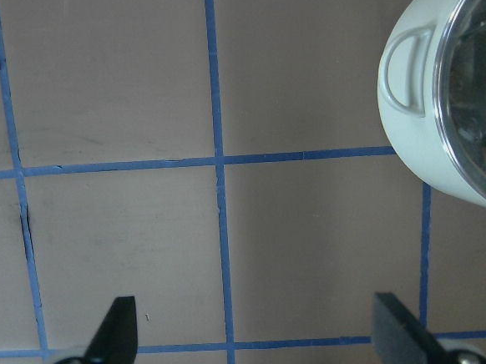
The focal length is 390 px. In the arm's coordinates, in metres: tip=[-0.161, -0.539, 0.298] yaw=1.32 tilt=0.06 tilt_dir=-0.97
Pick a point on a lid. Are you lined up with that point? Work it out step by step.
Lid: pixel (458, 90)
Spot straight below the gripper: (241, 176)
Error right in the picture ≈ 0.226 m
Error up in the picture ≈ 0.095 m
Picture right, in the arm's axes = (cos(yaw), sin(yaw)) = (cos(1.32), sin(1.32)) = (0.248, 0.969)
Picture up, in the arm's axes = (-sin(yaw), cos(yaw)) = (-0.969, 0.248)
Move = error right · picture right + error up · picture up = 0.226 · (0.248, 0.969) + 0.095 · (-0.969, 0.248) = (-0.036, 0.243) m
Goal = tip + move = (-0.161, -0.539) + (-0.036, 0.243) = (-0.197, -0.296) m
Distance to move = √((-0.036)² + 0.243²) = 0.246 m
Lined up (within 0.02 m)? 0.246 ≥ 0.02, so no
